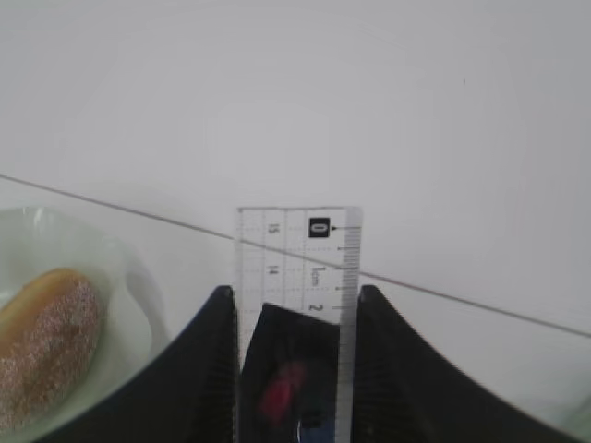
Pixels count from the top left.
When you look at this picture and think about how far things are from the camera, which would you say is nearer, the spot at (78, 127) or the spot at (441, 311)? Answer in a sentence.
Between the spot at (78, 127) and the spot at (441, 311), the one closer to the camera is the spot at (441, 311).
What's the depth of the spot at (284, 401) in this frame in m? Answer in a sentence.
The spot at (284, 401) has a depth from the camera of 0.118 metres.
i need the depth for the spot at (495, 330)
(in m) Tell me briefly.
The spot at (495, 330) sits 0.344 metres from the camera.
Determine whether the spot at (158, 368) or the spot at (122, 277) is closer to the camera. Answer in a sentence.
In the depth comparison of the spot at (158, 368) and the spot at (122, 277), the closer one is the spot at (158, 368).
The spot at (441, 311) from the spot at (78, 127), distance in m? Answer in a sentence.
A straight line from the spot at (441, 311) to the spot at (78, 127) would be 0.379 metres long.
